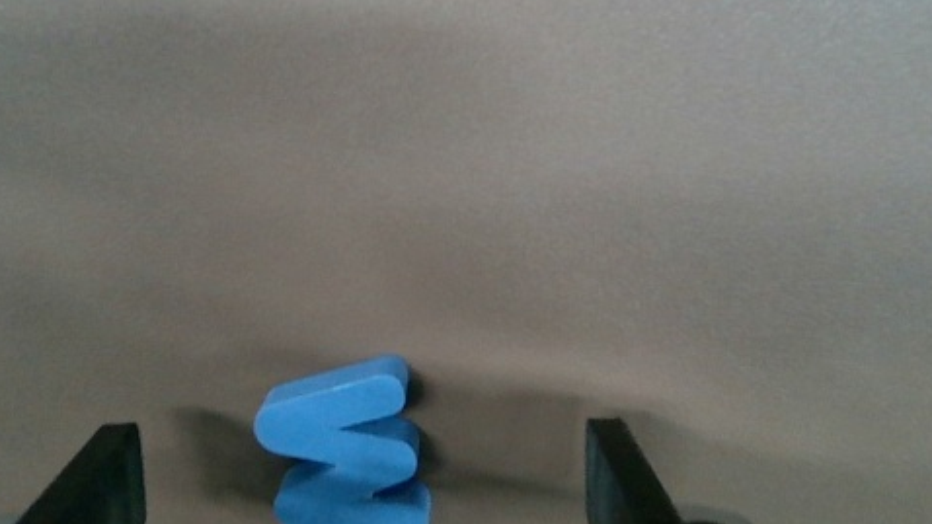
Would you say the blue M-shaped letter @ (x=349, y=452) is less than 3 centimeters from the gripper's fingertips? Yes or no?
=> yes
